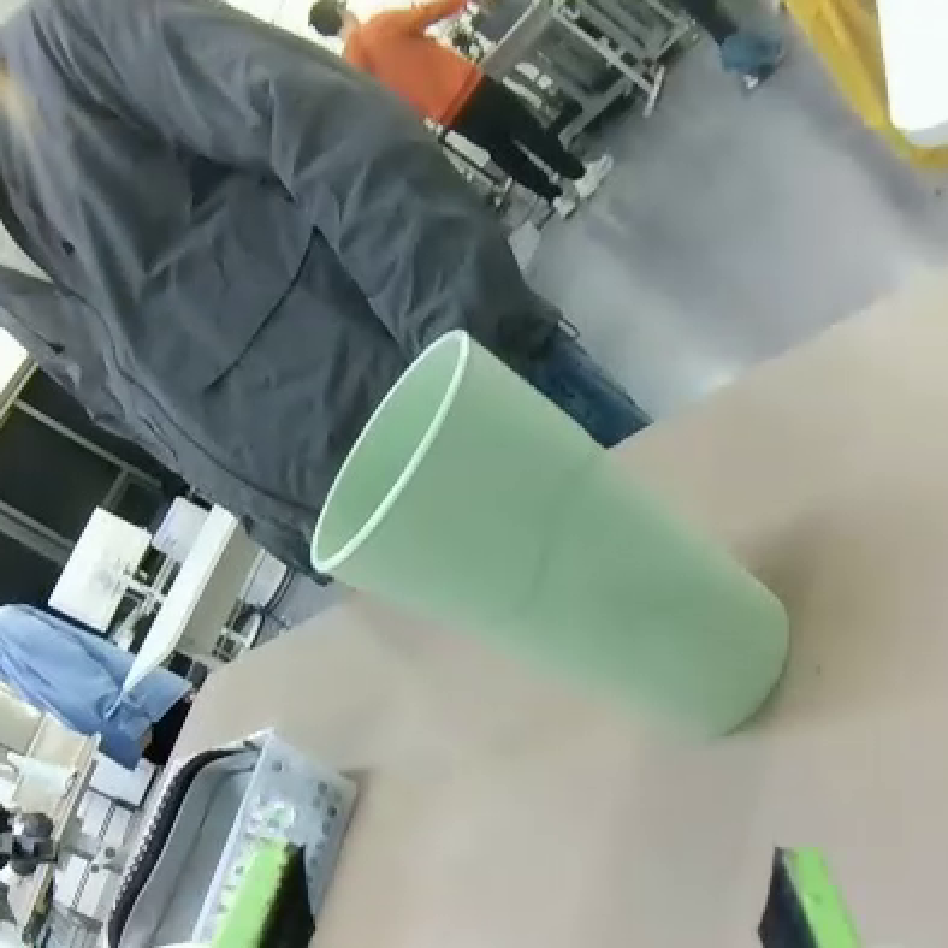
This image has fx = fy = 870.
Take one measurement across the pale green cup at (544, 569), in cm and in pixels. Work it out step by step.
True size ≈ 17.5 cm
Endpoints: (364, 429), (742, 723)
Size in pixels = √((742 - 364)² + (723 - 429)²) = 479 px
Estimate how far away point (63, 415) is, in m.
5.327
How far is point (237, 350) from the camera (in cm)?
64.8
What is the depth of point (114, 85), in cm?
51.5
